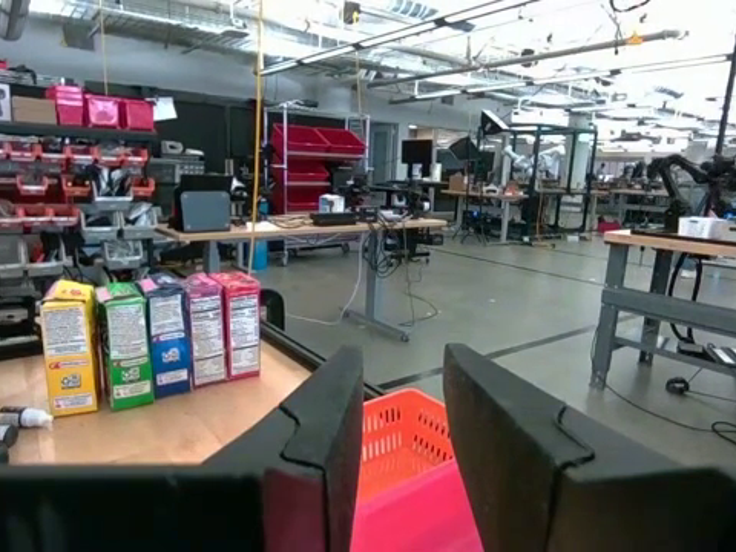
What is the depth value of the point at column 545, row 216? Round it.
6.3 m

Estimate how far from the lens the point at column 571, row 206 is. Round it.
6.2 m

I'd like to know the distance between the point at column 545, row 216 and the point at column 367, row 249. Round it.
3.8 m

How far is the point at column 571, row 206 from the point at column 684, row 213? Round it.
3.8 m

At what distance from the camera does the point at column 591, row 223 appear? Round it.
6.1 m

